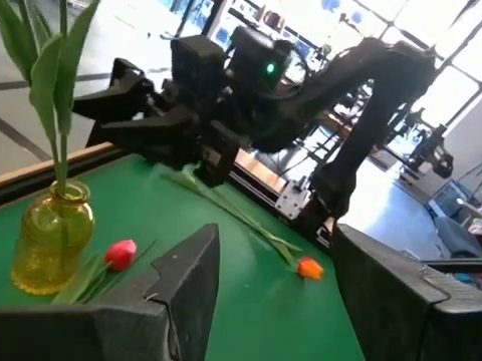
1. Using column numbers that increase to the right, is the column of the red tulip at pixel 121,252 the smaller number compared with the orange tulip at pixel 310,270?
yes
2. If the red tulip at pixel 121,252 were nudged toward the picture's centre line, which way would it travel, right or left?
right
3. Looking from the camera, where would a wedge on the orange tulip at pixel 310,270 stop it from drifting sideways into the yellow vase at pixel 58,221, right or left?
left
